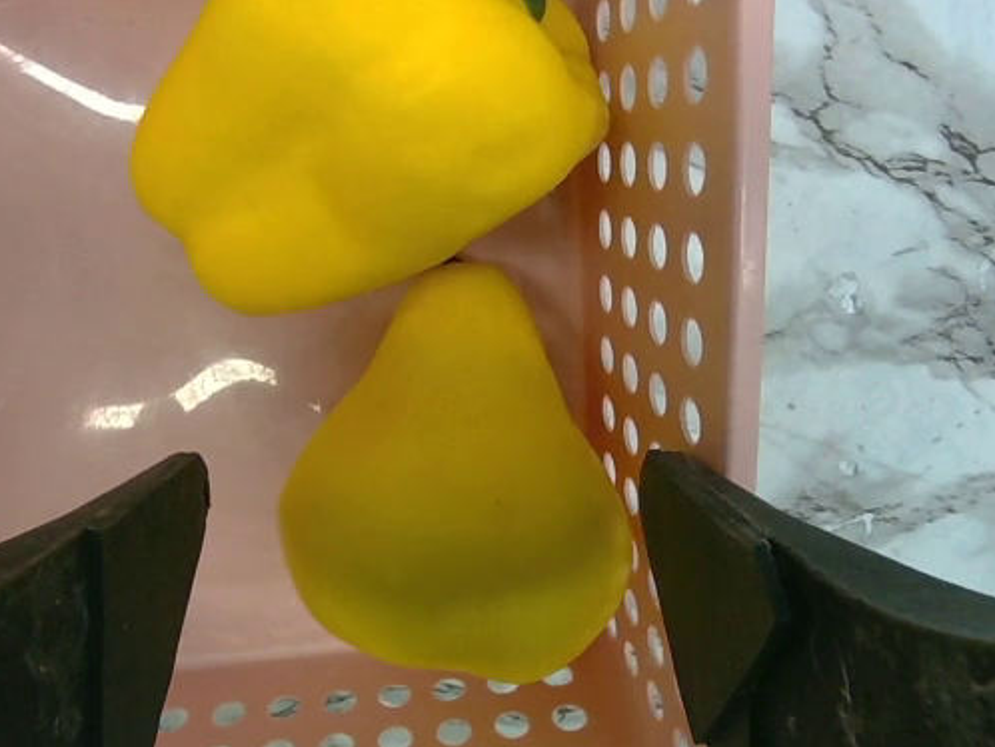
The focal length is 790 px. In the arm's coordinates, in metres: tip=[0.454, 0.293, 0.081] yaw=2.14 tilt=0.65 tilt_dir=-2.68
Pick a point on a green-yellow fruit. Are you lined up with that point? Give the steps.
Green-yellow fruit: pixel (458, 540)
Spot straight below the gripper: (423, 465)
Error right in the picture ≈ 0.006 m
Error up in the picture ≈ -0.011 m
Picture right, in the arm's axes = (cos(yaw), sin(yaw)) = (cos(2.14), sin(2.14)) = (-0.539, 0.842)
Picture up, in the arm's axes = (-sin(yaw), cos(yaw)) = (-0.842, -0.539)
Move = error right * picture right + error up * picture up = 0.006 * (-0.539, 0.842) + (-0.011) * (-0.842, -0.539) = (0.006, 0.011) m
Goal = tip + move = (0.454, 0.293) + (0.006, 0.011) = (0.460, 0.304) m
Distance to move = sqrt(0.006^2 + 0.011^2) = 0.013 m
Lined up (within 0.02 m)? 0.013 < 0.02, so yes
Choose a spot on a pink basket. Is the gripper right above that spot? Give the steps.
Pink basket: pixel (22, 344)
Spot straight below the gripper: (423, 465)
Error right in the picture ≈ -0.098 m
Error up in the picture ≈ 0.012 m
Picture right, in the arm's axes = (cos(yaw), sin(yaw)) = (cos(2.14), sin(2.14)) = (-0.539, 0.842)
Picture up, in the arm's axes = (-sin(yaw), cos(yaw)) = (-0.842, -0.539)
Move = error right * picture right + error up * picture up = -0.098 * (-0.539, 0.842) + 0.012 * (-0.842, -0.539) = (0.043, -0.089) m
Goal = tip + move = (0.454, 0.293) + (0.043, -0.089) = (0.497, 0.204) m
Distance to move = sqrt(0.043^2 + (-0.089)^2) = 0.099 m
Lined up (within 0.02 m)? 0.099 >= 0.02, so no
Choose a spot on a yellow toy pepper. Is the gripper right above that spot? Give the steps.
Yellow toy pepper: pixel (378, 90)
Spot straight below the gripper: (423, 465)
Error right in the picture ≈ -0.007 m
Error up in the picture ≈ 0.065 m
Picture right, in the arm's axes = (cos(yaw), sin(yaw)) = (cos(2.14), sin(2.14)) = (-0.539, 0.842)
Picture up, in the arm's axes = (-sin(yaw), cos(yaw)) = (-0.842, -0.539)
Move = error right * picture right + error up * picture up = -0.007 * (-0.539, 0.842) + 0.065 * (-0.842, -0.539) = (-0.051, -0.041) m
Goal = tip + move = (0.454, 0.293) + (-0.051, -0.041) = (0.403, 0.252) m
Distance to move = sqrt((-0.051)^2 + (-0.041)^2) = 0.065 m
Lined up (within 0.02 m)? 0.065 >= 0.02, so no
